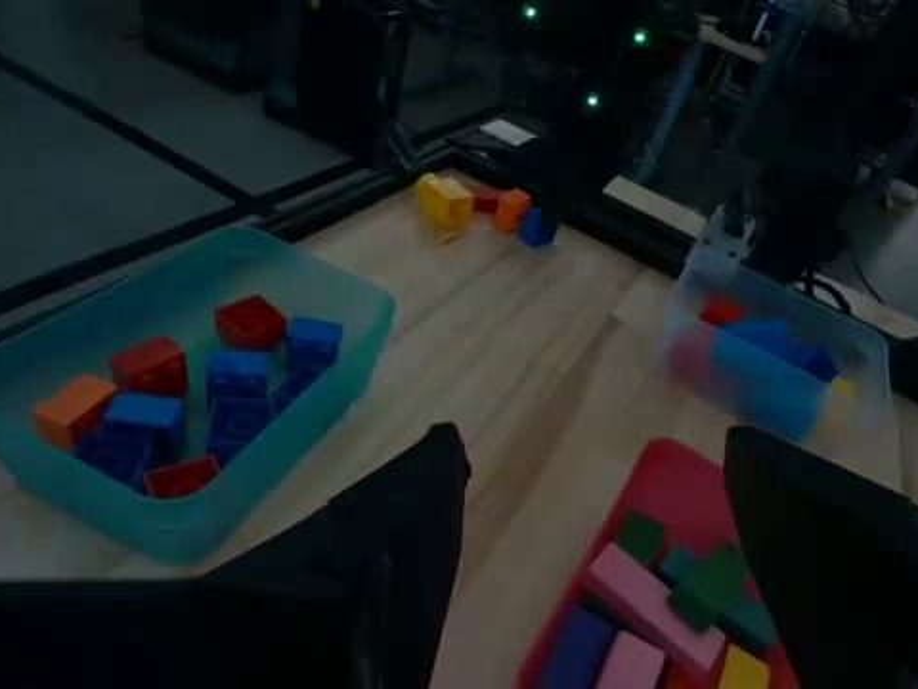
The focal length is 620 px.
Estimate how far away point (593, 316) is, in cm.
55.6
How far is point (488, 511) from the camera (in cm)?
37.0
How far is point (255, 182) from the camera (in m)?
2.088
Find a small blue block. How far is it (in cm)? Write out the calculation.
Location: (241, 418)
Edges: (207, 445), (253, 399)
Span in the image = √((253 - 207)² + (445 - 399)²) = 65 px
True span ≈ 3.4 cm
Depth = focal length · true span / span in the image = 620 · 3.4 / 65 = 32.4 cm
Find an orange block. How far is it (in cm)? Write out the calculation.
Location: (71, 410)
Edges: (57, 391), (95, 426)
Span in the image = √((95 - 57)² + (426 - 391)²) = 52 px
True span ≈ 2.6 cm
Depth = focal length · true span / span in the image = 620 · 2.6 / 52 = 31.0 cm
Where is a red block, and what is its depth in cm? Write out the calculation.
Location: (249, 324)
Edges: (217, 322), (285, 322)
Span in the image = 285 - 217 = 68 px
True span ≈ 4.1 cm
Depth = focal length · true span / span in the image = 620 · 4.1 / 68 = 37.4 cm
